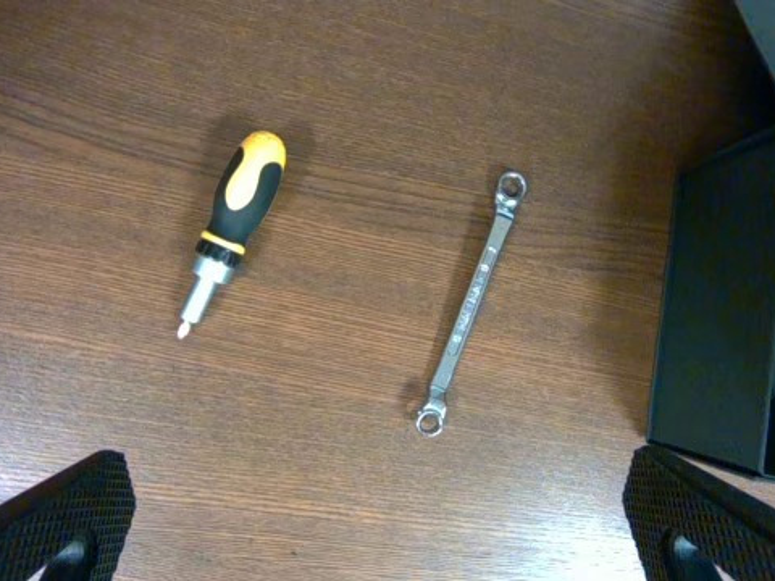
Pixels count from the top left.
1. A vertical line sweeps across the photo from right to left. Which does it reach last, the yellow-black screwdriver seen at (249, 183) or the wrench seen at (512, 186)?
The yellow-black screwdriver.
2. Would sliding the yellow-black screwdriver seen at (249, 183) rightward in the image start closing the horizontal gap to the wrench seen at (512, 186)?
Yes.
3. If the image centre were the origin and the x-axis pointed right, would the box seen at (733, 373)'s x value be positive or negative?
Positive.
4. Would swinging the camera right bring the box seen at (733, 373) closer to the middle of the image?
Yes.
